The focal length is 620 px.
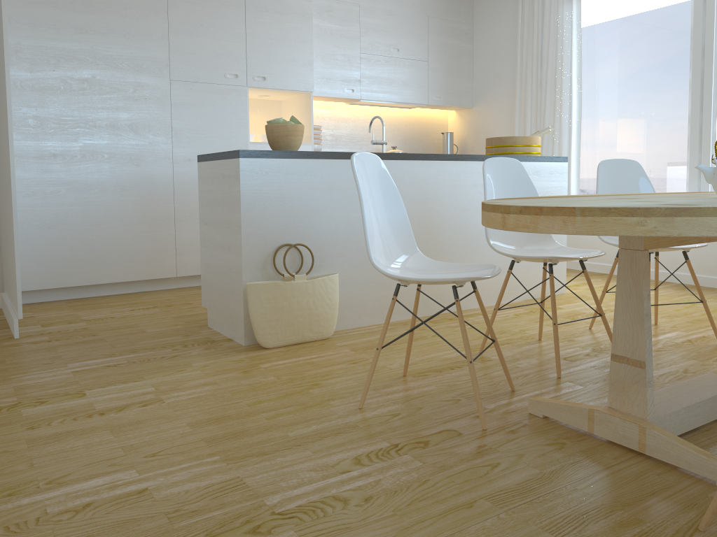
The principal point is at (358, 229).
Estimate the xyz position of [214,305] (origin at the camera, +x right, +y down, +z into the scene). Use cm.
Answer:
(-77, 41, 333)

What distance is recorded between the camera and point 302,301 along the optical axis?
9.85 feet

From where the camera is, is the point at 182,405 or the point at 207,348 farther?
the point at 207,348

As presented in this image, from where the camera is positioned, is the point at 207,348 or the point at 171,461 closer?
the point at 171,461

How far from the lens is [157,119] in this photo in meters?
4.49

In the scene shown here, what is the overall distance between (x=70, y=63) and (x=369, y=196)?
114 inches

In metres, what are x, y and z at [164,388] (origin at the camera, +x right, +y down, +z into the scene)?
(-0.75, 0.62, 2.40)

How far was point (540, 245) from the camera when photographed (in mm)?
2927

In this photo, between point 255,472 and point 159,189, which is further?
point 159,189

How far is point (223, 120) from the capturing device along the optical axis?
15.6 ft

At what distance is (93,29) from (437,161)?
2.53 m

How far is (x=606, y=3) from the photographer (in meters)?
5.20

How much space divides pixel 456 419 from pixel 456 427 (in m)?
0.07

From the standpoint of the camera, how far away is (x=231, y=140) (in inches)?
189

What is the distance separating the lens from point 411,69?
5.97 m

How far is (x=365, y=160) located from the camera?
2287mm

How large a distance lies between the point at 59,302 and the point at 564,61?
175 inches

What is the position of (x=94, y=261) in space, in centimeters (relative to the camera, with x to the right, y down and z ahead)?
(-184, 22, 430)

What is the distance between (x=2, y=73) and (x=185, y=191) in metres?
1.57

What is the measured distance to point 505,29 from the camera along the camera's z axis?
19.7ft

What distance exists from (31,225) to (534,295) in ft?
11.0

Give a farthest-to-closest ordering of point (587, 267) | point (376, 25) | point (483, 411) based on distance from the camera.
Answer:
point (376, 25) → point (587, 267) → point (483, 411)

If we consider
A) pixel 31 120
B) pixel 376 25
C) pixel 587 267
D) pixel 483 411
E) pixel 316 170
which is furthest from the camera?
pixel 376 25
